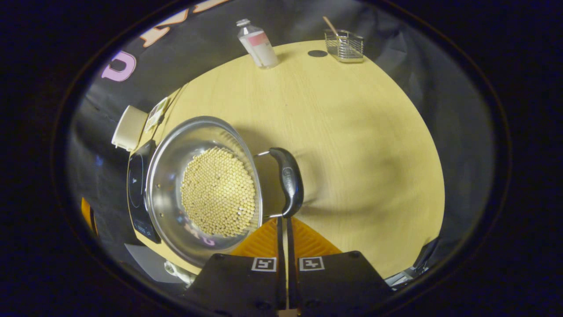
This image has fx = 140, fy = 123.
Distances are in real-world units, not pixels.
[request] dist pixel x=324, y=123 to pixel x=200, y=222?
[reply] The actual distance between pixel x=324, y=123 and pixel x=200, y=222 is close to 30 cm.
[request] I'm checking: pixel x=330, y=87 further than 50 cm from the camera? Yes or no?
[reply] no
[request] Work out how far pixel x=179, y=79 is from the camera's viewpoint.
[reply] Pixel x=179, y=79 has a depth from the camera of 37 cm.
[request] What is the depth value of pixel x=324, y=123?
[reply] Pixel x=324, y=123 sits 21 cm from the camera.
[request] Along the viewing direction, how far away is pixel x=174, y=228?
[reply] Seen from the camera, pixel x=174, y=228 lies at a depth of 20 cm.
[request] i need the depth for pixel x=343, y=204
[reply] From the viewpoint of this photo, pixel x=343, y=204 is 18 cm away.
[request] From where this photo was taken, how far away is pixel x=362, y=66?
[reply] In camera coordinates, pixel x=362, y=66 has a depth of 23 cm.
